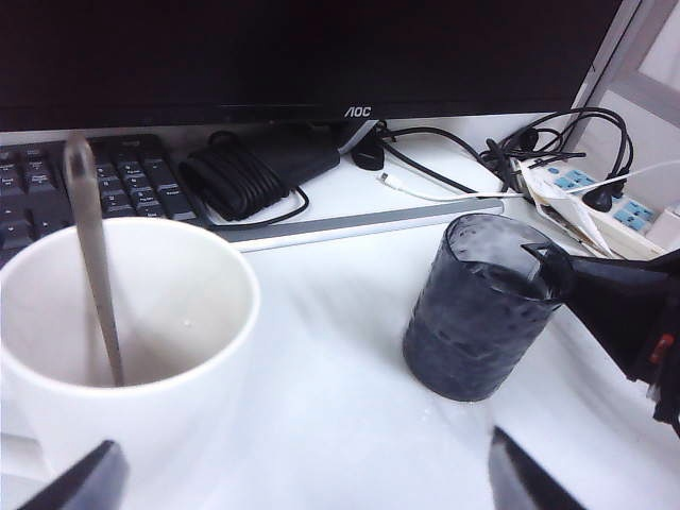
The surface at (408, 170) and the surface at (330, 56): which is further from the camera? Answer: The surface at (408, 170), by depth.
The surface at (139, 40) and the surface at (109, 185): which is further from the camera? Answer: The surface at (109, 185), by depth.
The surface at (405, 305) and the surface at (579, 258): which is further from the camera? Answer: The surface at (405, 305), by depth.
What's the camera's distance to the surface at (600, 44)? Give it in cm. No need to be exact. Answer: 48 cm from the camera.
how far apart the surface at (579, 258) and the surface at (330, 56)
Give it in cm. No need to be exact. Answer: 22 cm
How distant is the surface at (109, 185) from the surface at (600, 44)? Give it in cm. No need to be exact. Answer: 47 cm or so.
